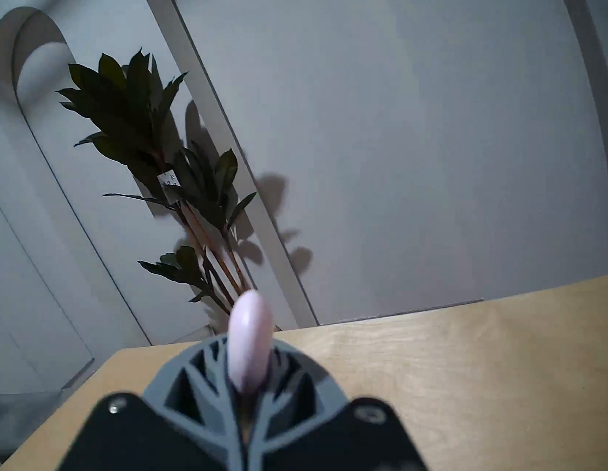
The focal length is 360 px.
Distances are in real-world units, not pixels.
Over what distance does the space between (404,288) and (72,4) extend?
197.8 cm

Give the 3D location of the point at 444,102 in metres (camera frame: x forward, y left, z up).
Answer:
(1.164, -0.457, 0.426)

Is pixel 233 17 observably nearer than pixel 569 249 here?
No

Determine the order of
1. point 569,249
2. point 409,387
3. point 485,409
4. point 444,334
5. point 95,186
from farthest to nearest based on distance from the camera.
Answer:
1. point 95,186
2. point 569,249
3. point 444,334
4. point 409,387
5. point 485,409

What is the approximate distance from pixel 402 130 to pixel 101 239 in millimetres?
1847

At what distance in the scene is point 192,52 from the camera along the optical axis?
4.745 ft

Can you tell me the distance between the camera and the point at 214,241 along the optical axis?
158.7 centimetres

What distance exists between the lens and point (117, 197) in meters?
1.912

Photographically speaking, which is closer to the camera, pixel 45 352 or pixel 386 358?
pixel 386 358

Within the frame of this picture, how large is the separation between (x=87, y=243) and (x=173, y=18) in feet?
4.845

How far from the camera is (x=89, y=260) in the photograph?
81.78 inches

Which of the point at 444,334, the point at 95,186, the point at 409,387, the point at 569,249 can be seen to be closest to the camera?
the point at 409,387

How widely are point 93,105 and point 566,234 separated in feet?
5.605

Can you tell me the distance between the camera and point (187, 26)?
144.6 centimetres

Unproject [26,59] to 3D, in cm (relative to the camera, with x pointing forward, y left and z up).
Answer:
(169.1, 157.3, 104.0)

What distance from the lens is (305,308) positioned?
1.804 metres

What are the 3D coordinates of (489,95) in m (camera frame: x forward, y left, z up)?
(1.120, -0.587, 0.434)

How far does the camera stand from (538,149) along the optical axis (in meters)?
1.142

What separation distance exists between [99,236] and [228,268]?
3.685 feet

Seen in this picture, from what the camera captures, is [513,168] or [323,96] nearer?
[513,168]

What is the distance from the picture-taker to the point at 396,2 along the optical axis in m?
1.077

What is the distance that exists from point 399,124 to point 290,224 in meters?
0.649

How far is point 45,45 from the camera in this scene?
1627 mm
